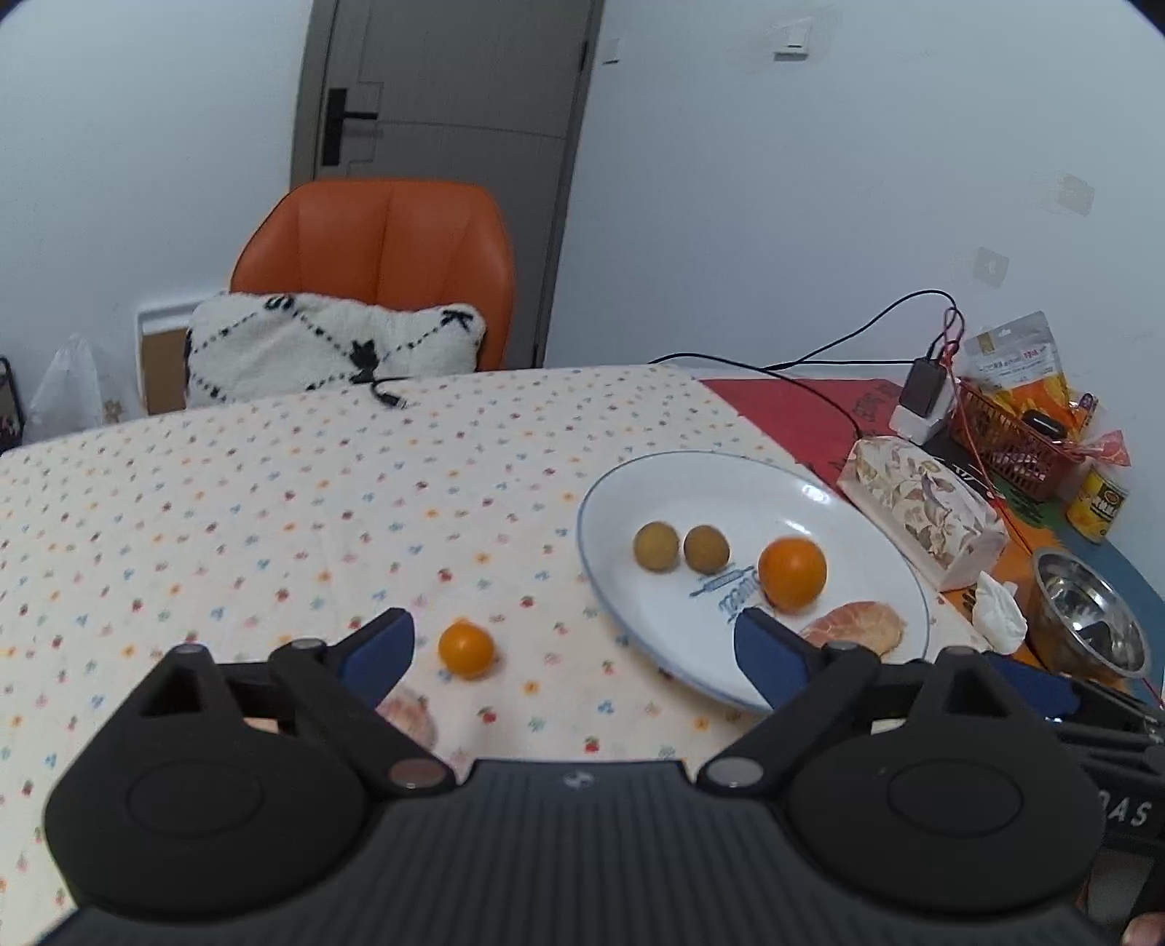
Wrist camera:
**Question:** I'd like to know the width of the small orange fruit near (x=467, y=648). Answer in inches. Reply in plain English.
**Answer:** The real width of the small orange fruit near (x=467, y=648) is roughly 1 inch.

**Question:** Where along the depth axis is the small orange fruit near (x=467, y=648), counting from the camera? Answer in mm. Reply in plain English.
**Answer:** The estimated depth of the small orange fruit near (x=467, y=648) from the camera is 226 millimetres.

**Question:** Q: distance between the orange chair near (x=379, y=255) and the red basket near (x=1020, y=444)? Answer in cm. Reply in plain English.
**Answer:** The Euclidean distance from the orange chair near (x=379, y=255) to the red basket near (x=1020, y=444) measures 101 centimetres.

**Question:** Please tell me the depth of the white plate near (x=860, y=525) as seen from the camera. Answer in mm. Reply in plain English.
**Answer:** Seen from the camera, the white plate near (x=860, y=525) lies at a depth of 326 millimetres.

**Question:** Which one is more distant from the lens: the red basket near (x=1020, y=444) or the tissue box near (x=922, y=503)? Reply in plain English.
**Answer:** Out of the red basket near (x=1020, y=444) and the tissue box near (x=922, y=503), the one further from the camera is the red basket.

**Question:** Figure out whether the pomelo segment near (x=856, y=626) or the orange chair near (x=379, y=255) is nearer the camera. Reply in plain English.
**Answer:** Comparing how far the orange chair near (x=379, y=255) and the pomelo segment near (x=856, y=626) are from the camera, the nearer is the pomelo segment.

